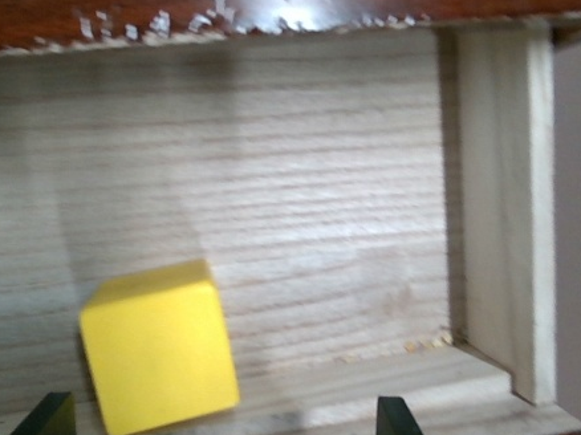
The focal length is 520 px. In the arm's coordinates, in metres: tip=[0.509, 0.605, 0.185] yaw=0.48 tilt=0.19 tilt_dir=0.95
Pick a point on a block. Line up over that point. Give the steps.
Block: pixel (158, 346)
Where the gripper would land: (223, 382)
Offset right in the picture ≈ -0.024 m
Offset up in the picture ≈ 0.015 m
Picture right, in the arm's axes = (cos(yaw), sin(yaw)) = (cos(0.48), sin(0.48)) = (0.887, 0.462)
Picture up, in the arm's axes = (-sin(yaw), cos(yaw)) = (-0.462, 0.887)
Move = offset right * picture right + offset up * picture up = -0.024 * (0.887, 0.462) + 0.015 * (-0.462, 0.887) = (-0.028, 0.002) m
New position = tip + move = (0.509, 0.605) + (-0.028, 0.002) = (0.481, 0.607) m
Distance to move = sqrt((-0.028)^2 + 0.002^2) = 0.028 m
Lined up before the move (within 0.02 m)? 0.028 >= 0.02, so no
